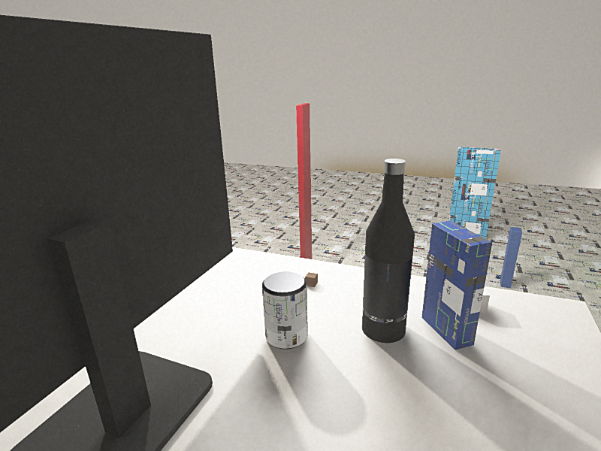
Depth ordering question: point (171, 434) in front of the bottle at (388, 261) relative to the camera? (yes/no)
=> Yes.
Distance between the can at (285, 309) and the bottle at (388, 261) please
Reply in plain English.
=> The distance from the can at (285, 309) to the bottle at (388, 261) is 6.9 inches.
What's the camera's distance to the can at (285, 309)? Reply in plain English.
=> The z-distance from the camera to the can at (285, 309) is 24.1 inches.
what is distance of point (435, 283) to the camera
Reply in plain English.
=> The estimated depth of point (435, 283) from the camera is 26.0 inches.
